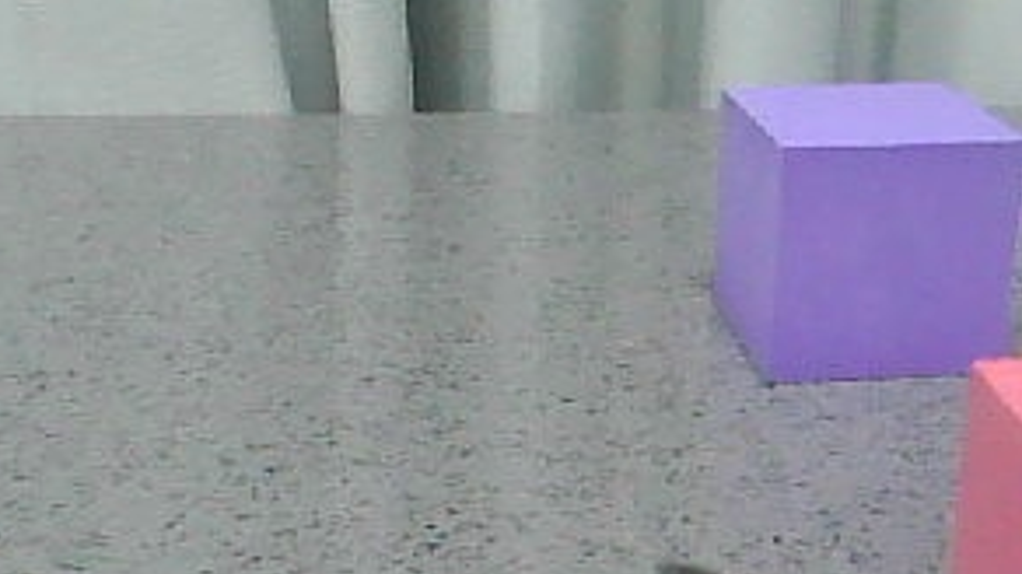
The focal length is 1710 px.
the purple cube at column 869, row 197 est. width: 3.0 in
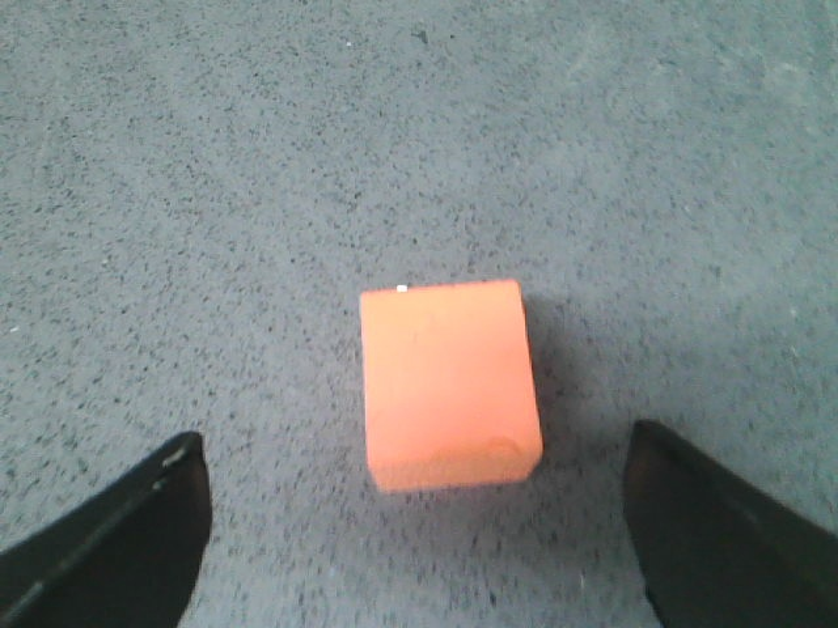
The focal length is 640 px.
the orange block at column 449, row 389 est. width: 2.3 in
